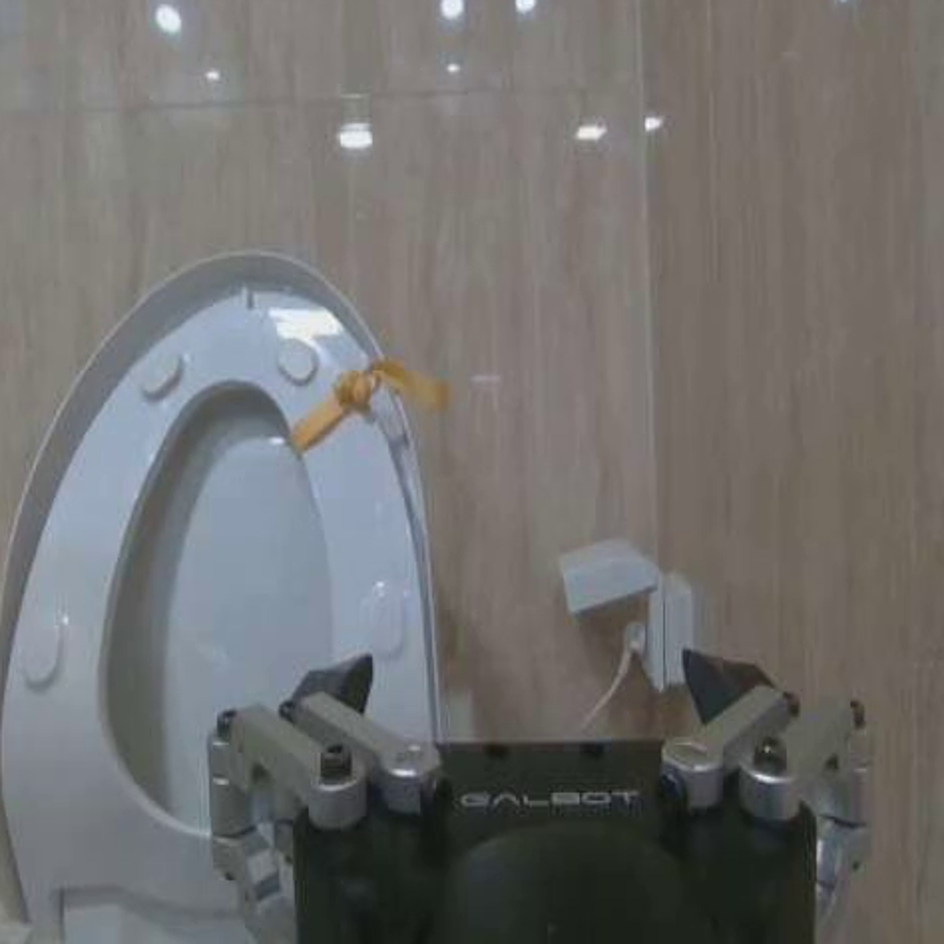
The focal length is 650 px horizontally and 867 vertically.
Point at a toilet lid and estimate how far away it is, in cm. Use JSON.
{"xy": [196, 564], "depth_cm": 62.9}
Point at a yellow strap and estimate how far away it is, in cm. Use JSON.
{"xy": [355, 387], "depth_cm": 59.8}
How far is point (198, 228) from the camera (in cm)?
88.5
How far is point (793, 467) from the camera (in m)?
0.53
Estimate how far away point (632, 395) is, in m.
0.93
